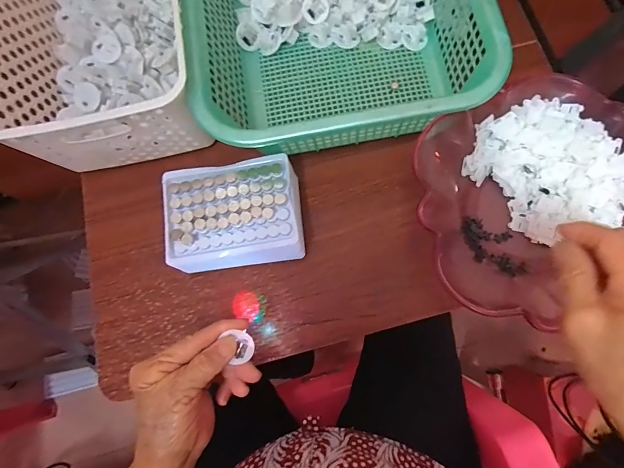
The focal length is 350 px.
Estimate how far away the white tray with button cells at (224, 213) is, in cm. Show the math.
Edge pixels: (164, 223), (300, 205)
Real span ≈ 14.6 cm
Span in the image = √((300 - 164)² + (223 - 205)²) = 137 px
Distance from the camera = focal length · real span / span in the image = 350 · 14.6 / 137 = 37.3 cm
